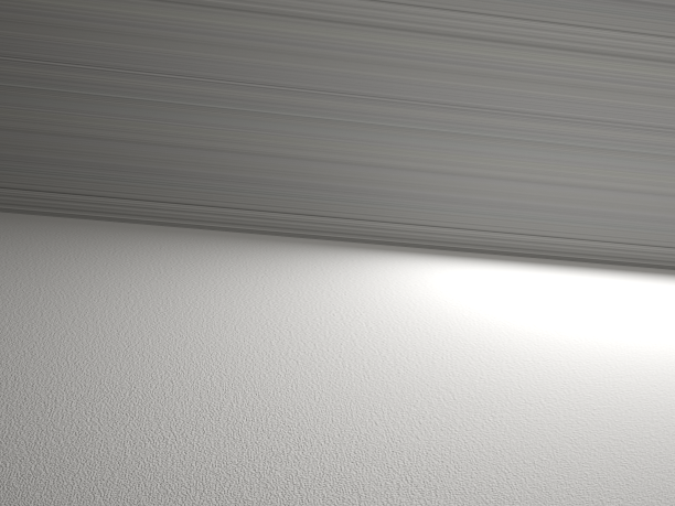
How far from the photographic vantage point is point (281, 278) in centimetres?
330

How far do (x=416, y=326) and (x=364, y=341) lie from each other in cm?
25

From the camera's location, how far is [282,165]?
3819 mm

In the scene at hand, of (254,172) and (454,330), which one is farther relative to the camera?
(254,172)

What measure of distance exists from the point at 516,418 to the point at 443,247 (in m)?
1.68

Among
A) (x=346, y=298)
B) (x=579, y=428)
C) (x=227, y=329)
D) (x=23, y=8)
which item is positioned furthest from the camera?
(x=23, y=8)

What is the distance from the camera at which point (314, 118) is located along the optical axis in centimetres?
379

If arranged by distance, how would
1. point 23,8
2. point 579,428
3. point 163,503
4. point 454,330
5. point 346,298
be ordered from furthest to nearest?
point 23,8, point 346,298, point 454,330, point 579,428, point 163,503

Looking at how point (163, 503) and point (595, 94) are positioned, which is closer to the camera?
point (163, 503)

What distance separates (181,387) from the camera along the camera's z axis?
2.30m

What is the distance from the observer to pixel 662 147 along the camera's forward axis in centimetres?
400

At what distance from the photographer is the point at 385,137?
12.6ft

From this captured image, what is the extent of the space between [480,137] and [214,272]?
4.20 ft

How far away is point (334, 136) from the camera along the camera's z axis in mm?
3814

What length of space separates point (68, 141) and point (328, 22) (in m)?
1.09

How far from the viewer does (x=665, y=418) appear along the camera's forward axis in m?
2.48

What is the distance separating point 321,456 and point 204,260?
148 cm

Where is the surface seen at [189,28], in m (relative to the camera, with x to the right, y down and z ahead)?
(-0.56, -0.85, 3.64)

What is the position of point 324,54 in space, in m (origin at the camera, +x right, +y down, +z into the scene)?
(-0.05, -0.77, 3.73)

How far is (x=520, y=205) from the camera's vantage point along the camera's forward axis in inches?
157

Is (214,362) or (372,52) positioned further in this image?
(372,52)

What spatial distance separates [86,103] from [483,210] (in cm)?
162

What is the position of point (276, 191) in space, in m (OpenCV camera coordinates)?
(-0.24, -0.24, 3.84)
